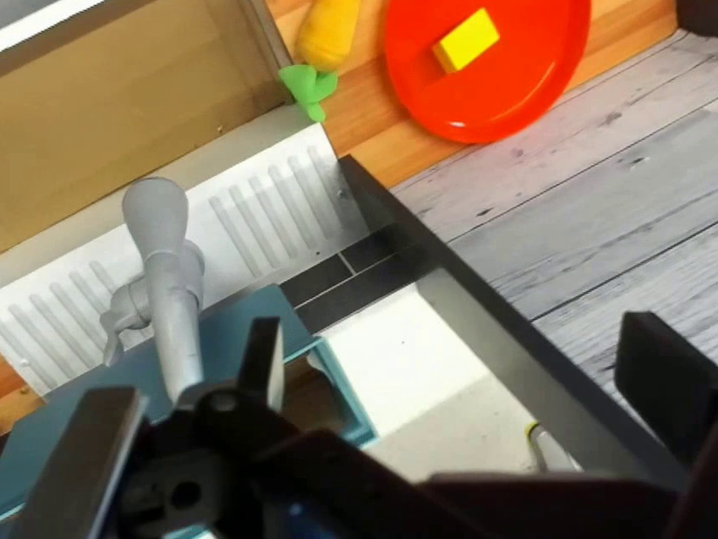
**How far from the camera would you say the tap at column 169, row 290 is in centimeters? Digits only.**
31.0

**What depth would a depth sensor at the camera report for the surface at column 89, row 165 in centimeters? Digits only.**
55.1

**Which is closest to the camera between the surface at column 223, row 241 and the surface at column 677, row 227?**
surface at column 677, row 227

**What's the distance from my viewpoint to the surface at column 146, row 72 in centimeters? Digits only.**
53.6

